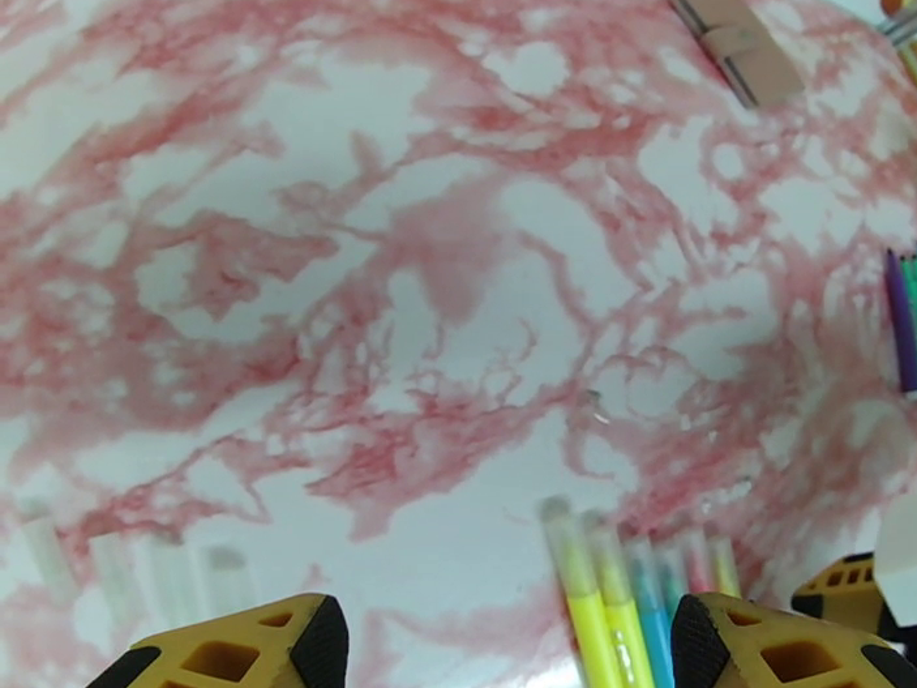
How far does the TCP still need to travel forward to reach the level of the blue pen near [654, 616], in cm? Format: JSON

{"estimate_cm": 8.9}

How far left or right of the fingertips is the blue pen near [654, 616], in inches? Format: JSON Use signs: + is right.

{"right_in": 2.5}

